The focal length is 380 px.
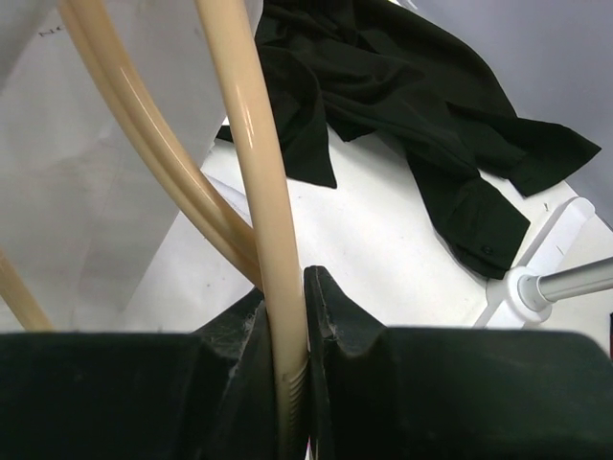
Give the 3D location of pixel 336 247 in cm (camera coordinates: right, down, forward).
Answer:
(3.0, 1.9, 34.5)

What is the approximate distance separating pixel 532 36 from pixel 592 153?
169mm

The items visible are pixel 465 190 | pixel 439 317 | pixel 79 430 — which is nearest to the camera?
pixel 79 430

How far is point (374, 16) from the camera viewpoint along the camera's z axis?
434 mm

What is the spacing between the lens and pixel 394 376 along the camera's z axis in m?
0.03

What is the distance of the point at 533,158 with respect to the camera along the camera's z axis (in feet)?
1.52

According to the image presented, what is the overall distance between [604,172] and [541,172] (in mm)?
100

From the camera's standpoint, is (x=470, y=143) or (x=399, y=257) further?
(x=470, y=143)

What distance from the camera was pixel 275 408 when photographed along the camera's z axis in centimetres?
8.9

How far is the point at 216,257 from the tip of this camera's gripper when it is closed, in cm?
16.6

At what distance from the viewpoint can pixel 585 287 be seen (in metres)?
0.31

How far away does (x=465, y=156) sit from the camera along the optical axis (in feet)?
1.22

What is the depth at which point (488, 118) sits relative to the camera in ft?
1.47

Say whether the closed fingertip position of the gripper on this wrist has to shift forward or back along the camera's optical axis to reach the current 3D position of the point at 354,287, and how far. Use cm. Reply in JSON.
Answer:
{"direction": "forward", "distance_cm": 18.4}

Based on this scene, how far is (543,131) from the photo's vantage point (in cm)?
45.7

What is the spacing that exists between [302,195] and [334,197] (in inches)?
1.33

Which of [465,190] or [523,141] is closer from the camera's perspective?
[465,190]

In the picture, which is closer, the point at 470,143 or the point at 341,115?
the point at 341,115

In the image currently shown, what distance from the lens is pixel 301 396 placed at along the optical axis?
9.0cm

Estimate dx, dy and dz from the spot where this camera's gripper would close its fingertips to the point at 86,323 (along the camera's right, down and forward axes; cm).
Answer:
(-13.4, 4.2, 8.5)

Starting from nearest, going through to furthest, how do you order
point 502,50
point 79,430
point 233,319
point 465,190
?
point 79,430 < point 233,319 < point 465,190 < point 502,50

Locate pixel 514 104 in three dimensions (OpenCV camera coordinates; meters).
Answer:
(0.301, -0.174, 0.532)

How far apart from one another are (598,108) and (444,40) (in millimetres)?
211

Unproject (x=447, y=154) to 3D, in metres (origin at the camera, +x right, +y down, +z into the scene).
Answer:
(0.138, -0.070, 0.361)

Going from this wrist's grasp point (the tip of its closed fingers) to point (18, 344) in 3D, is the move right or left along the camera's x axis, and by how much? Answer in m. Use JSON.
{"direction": "left", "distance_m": 0.023}

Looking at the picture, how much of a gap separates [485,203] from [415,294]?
149 mm
